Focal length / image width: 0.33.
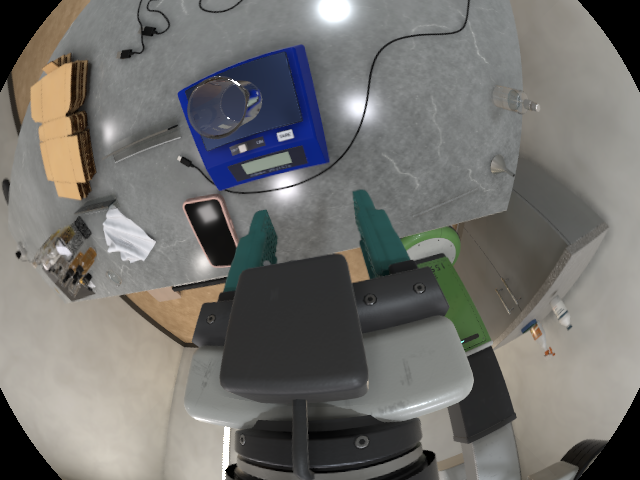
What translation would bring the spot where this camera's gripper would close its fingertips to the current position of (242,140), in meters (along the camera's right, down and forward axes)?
(-0.086, -0.099, 0.063)

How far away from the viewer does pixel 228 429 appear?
4.923ft

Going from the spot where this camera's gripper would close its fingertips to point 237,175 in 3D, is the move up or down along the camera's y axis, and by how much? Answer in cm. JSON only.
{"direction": "up", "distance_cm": 6.7}

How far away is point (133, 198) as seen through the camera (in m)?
0.289

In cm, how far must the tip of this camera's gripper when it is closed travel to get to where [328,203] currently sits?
18.0

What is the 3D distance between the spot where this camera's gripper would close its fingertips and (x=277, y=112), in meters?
0.131

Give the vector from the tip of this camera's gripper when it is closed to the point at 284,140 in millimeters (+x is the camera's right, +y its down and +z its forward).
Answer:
(-36, -97, 68)

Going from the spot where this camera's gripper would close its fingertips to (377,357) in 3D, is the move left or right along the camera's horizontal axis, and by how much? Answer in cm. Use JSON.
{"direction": "right", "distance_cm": 2.2}

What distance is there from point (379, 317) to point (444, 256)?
2.870ft

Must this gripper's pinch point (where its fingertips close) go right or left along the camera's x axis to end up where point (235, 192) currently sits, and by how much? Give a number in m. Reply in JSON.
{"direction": "left", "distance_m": 0.125}

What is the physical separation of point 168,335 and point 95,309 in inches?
47.21

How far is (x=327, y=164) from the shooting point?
0.952 feet

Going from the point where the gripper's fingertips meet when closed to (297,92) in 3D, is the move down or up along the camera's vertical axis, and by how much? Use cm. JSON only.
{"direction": "up", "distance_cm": 14.1}

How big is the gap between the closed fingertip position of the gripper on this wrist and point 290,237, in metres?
0.220

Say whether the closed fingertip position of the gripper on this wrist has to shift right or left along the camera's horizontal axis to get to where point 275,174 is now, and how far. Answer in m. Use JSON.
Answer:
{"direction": "left", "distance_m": 0.054}

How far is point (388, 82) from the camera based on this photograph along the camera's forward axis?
8.42 inches

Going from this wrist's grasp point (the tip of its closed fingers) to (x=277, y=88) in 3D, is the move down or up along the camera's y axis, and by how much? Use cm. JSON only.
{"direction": "up", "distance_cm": 14.0}

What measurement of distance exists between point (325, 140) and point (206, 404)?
27.9 centimetres

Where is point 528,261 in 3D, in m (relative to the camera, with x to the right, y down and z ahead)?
(0.908, 0.094, 0.603)

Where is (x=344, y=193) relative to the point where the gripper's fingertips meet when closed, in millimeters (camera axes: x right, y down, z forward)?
(43, -54, 165)
